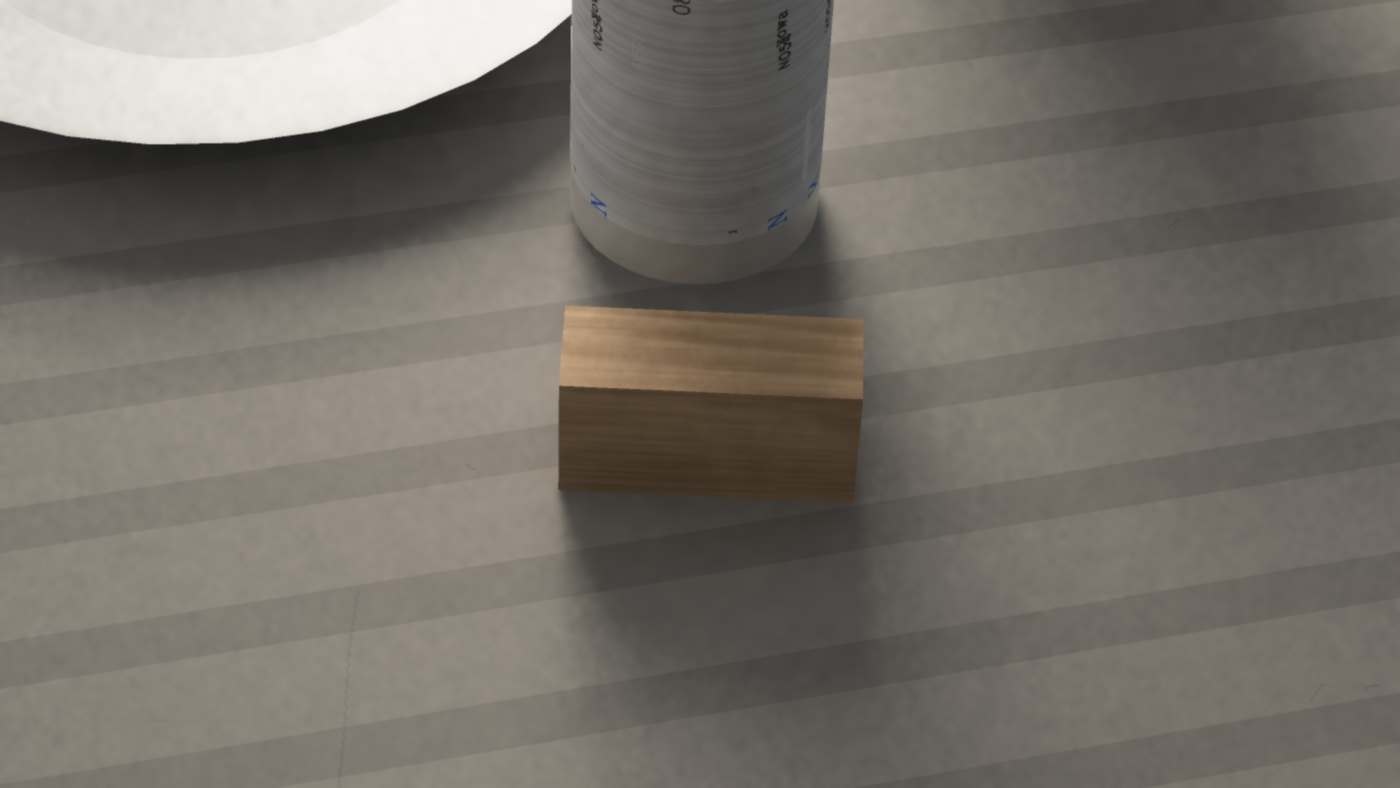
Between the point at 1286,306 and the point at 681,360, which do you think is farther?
the point at 1286,306

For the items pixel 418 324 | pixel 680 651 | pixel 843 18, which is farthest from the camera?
pixel 843 18

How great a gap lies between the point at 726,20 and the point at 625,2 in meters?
0.03

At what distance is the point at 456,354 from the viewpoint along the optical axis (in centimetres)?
99.0

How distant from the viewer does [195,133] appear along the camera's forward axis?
3.329 feet

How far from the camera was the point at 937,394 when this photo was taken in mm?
986

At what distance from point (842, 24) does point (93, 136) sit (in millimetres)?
226

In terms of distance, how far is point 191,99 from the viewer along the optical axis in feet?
3.40

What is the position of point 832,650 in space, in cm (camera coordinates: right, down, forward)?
(3.3, 6.4, 92.4)

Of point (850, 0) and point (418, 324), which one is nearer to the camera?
point (418, 324)

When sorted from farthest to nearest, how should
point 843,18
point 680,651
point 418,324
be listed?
point 843,18, point 418,324, point 680,651

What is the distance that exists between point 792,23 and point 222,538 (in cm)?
19.8

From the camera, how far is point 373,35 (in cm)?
106.8

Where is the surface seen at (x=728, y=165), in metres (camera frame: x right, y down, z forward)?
(0.008, -0.061, 0.981)

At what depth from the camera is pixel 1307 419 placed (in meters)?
0.98

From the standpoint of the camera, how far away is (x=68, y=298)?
1.00 meters

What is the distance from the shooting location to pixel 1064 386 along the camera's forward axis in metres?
0.99

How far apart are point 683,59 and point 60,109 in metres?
0.19

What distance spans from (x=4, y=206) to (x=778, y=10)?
0.23 m

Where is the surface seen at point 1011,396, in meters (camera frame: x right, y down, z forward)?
(0.083, 0.001, 0.986)

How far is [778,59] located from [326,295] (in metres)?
0.14

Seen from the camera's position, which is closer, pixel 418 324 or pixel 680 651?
pixel 680 651

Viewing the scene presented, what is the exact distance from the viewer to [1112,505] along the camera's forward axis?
3.151 feet
